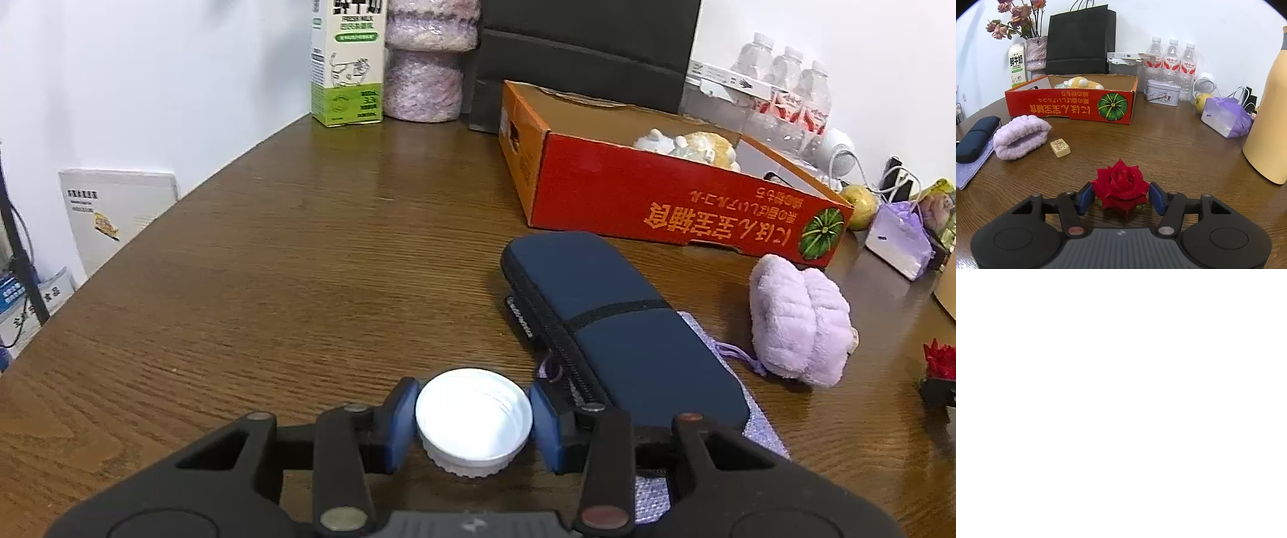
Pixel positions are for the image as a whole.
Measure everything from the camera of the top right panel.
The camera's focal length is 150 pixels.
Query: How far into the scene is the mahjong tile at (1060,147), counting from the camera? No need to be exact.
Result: 21 cm
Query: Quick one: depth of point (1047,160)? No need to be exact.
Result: 20 cm
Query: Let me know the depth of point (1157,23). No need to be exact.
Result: 41 cm
